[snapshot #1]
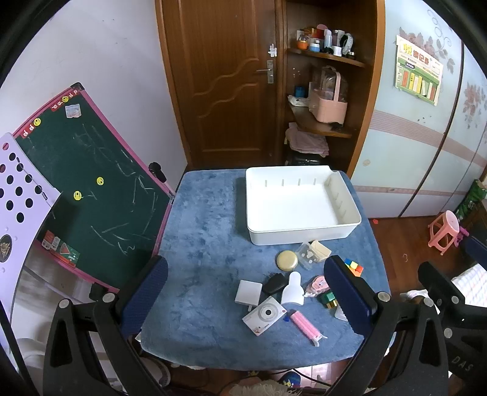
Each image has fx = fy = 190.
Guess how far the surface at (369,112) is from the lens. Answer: 25.9 in
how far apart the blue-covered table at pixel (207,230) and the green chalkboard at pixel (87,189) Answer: 15.8 in
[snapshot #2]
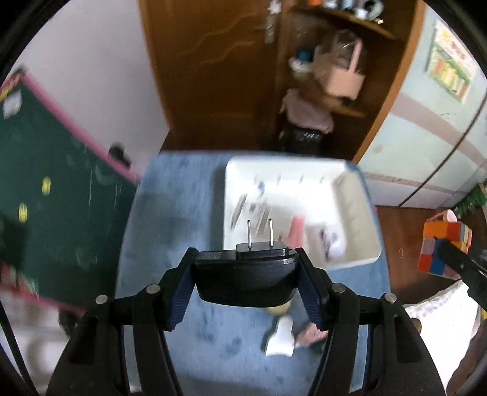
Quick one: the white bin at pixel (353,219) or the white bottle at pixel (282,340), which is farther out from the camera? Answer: the white bin
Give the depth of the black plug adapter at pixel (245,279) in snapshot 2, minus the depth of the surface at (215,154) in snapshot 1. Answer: -61.9 in
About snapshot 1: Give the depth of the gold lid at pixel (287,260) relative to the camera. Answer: 17.4 in
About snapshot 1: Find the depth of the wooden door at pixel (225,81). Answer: 46.0 in
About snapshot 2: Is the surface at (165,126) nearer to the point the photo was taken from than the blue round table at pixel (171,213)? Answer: no
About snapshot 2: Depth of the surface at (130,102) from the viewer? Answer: 32.0 in
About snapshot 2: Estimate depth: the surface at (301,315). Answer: 12.4 in
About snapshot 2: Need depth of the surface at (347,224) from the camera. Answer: 16.0 in
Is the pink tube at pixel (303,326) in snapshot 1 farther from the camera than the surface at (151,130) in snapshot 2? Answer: no
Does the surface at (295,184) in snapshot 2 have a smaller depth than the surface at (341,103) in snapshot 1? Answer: yes
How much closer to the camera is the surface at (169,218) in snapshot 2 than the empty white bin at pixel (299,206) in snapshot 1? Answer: 6.4 in
